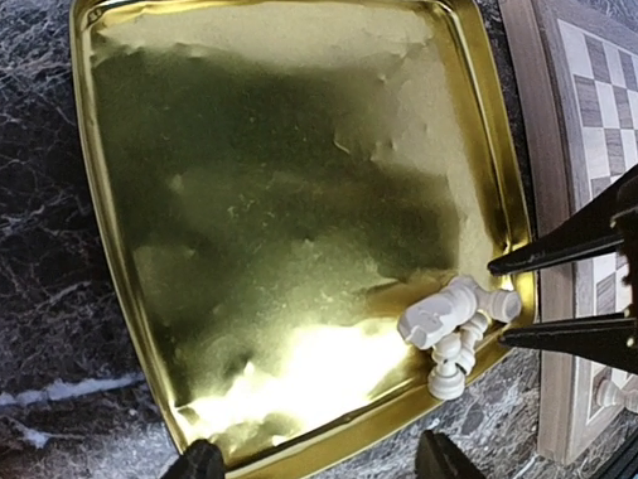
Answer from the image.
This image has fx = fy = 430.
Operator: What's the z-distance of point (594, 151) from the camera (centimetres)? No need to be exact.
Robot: 21 centimetres
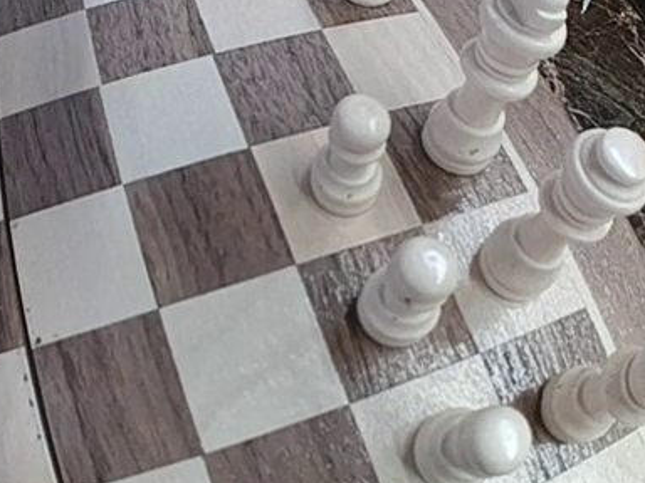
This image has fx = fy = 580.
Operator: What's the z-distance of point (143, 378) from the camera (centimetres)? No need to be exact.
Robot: 11 centimetres
